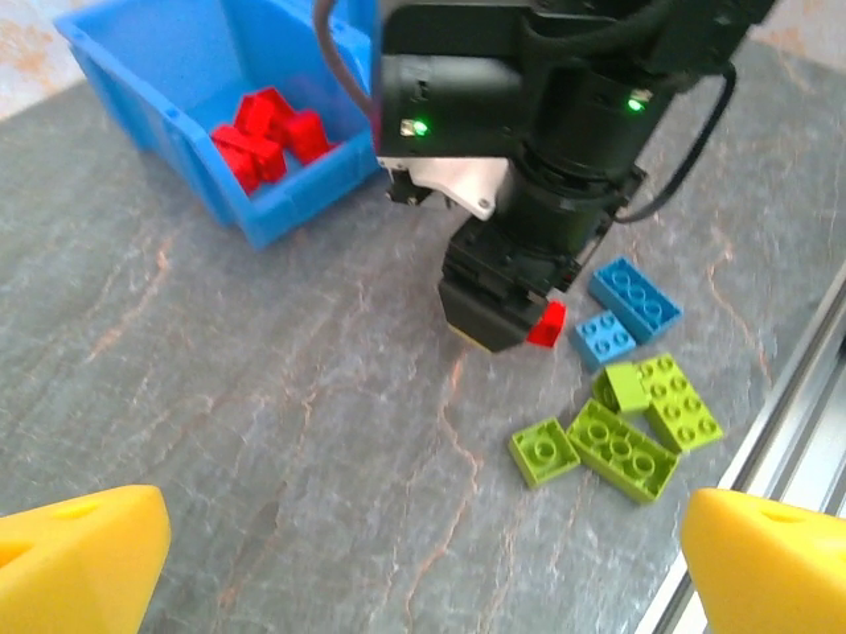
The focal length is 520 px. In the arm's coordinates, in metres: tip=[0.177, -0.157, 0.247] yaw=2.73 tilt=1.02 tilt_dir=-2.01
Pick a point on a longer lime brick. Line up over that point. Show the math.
Longer lime brick: at (680, 419)
Where the gripper would land: (411, 605)
Gap right in the image ≈ 0.175 m
Gap up in the image ≈ 0.105 m
Image right, in the arm's axes = (cos(yaw), sin(yaw)) = (cos(2.73), sin(2.73)) = (-0.916, 0.400)
Image up, in the arm's axes = (-sin(yaw), cos(yaw)) = (-0.400, -0.916)
Move = gap right * image right + gap up * image up = 0.175 * (-0.916, 0.400) + 0.105 * (-0.400, -0.916) = (-0.202, -0.026) m
New position = tip + move = (0.177, -0.157) + (-0.202, -0.026) = (-0.025, -0.183) m
Length of the move = sqrt((-0.202)^2 + (-0.026)^2) = 0.204 m
Lined up before the move (within 0.02 m)? 0.204 >= 0.02, so no
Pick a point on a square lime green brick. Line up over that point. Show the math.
Square lime green brick: at (617, 388)
Where the gripper would land: (411, 605)
Gap right in the image ≈ 0.133 m
Gap up in the image ≈ 0.120 m
Image right, in the arm's axes = (cos(yaw), sin(yaw)) = (cos(2.73), sin(2.73)) = (-0.916, 0.400)
Image up, in the arm's axes = (-sin(yaw), cos(yaw)) = (-0.400, -0.916)
Move = gap right * image right + gap up * image up = 0.133 * (-0.916, 0.400) + 0.120 * (-0.400, -0.916) = (-0.170, -0.057) m
New position = tip + move = (0.177, -0.157) + (-0.170, -0.057) = (0.007, -0.214) m
Length of the move = sqrt((-0.170)^2 + (-0.057)^2) = 0.179 m
Lined up before the move (within 0.02 m)? 0.179 >= 0.02, so no
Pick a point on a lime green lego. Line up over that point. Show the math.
Lime green lego: at (612, 448)
Where the gripper would land: (411, 605)
Gap right in the image ≈ 0.129 m
Gap up in the image ≈ 0.088 m
Image right, in the arm's axes = (cos(yaw), sin(yaw)) = (cos(2.73), sin(2.73)) = (-0.916, 0.400)
Image up, in the arm's axes = (-sin(yaw), cos(yaw)) = (-0.400, -0.916)
Move = gap right * image right + gap up * image up = 0.129 * (-0.916, 0.400) + 0.088 * (-0.400, -0.916) = (-0.153, -0.029) m
New position = tip + move = (0.177, -0.157) + (-0.153, -0.029) = (0.024, -0.186) m
Length of the move = sqrt((-0.153)^2 + (-0.029)^2) = 0.156 m
Lined up before the move (within 0.02 m)? 0.156 >= 0.02, so no
